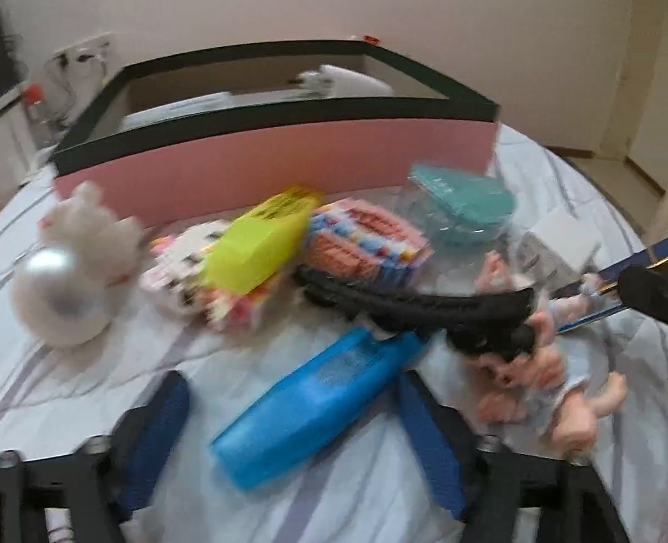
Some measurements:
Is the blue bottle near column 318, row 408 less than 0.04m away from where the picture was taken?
No.
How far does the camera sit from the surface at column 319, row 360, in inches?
4.3in from the camera.
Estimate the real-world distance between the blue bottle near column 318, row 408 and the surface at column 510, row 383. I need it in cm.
Straight line: 7.0cm.
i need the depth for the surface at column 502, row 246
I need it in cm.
Somewhere near 18.0cm.
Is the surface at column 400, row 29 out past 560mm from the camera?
Yes.
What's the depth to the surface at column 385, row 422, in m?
Depth: 0.107m.
